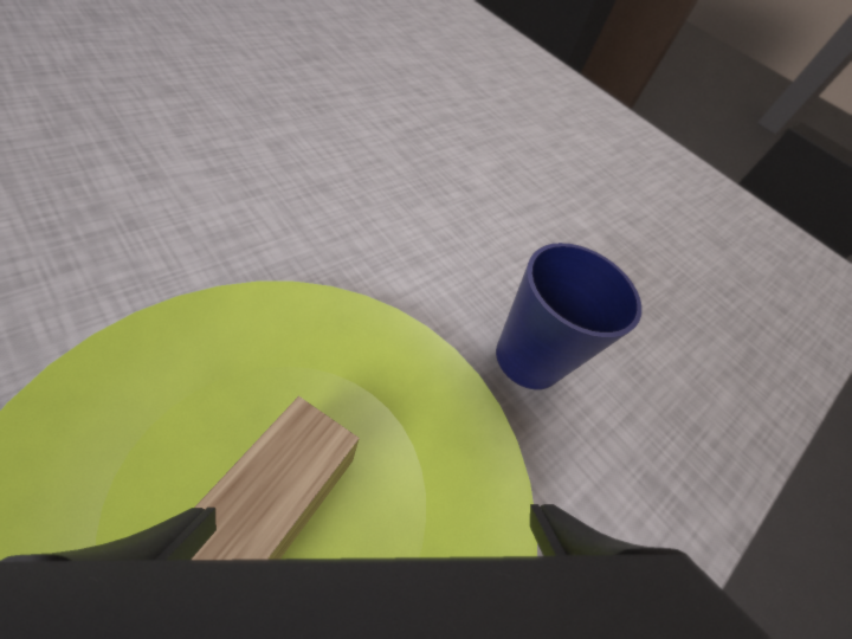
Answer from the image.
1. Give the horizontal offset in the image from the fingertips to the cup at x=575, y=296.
Right: 116 mm.
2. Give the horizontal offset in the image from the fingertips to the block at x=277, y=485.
Left: 51 mm.
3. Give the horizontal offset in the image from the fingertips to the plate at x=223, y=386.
Left: 99 mm.
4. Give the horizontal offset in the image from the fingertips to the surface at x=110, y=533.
Left: 127 mm.
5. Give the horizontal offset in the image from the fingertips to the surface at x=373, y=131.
Left: 35 mm.
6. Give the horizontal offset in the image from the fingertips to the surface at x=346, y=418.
Left: 31 mm.
